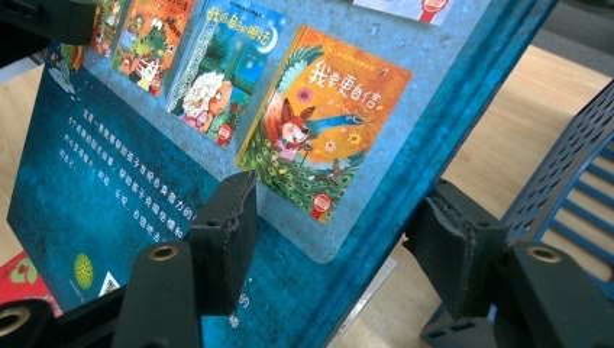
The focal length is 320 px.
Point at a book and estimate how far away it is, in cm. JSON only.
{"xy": [338, 87], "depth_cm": 8.5}
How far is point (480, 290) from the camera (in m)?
0.069
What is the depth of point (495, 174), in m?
0.261
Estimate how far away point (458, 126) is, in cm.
7.1
